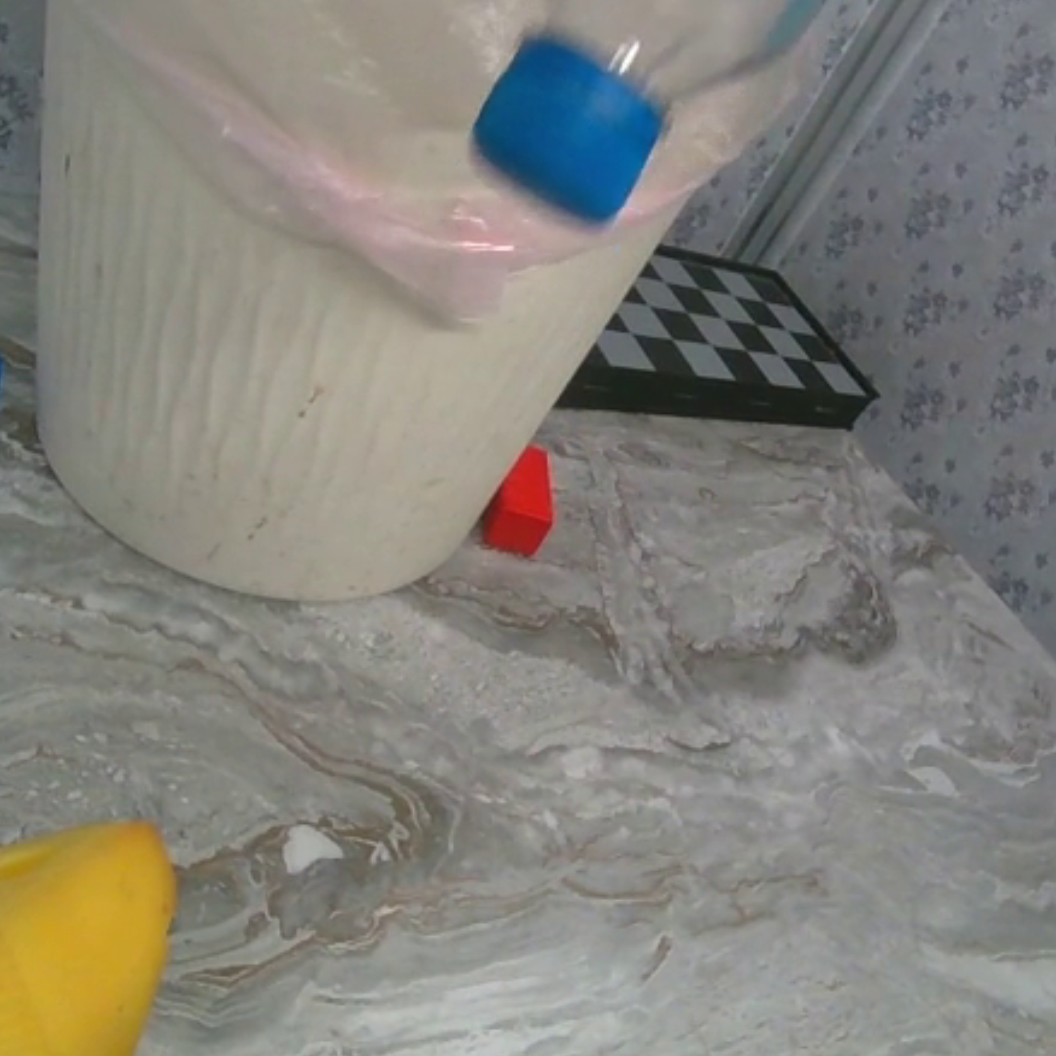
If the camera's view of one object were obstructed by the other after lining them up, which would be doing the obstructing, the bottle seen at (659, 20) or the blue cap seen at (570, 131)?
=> the blue cap
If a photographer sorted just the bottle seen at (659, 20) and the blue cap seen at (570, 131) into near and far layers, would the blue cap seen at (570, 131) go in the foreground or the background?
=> the foreground
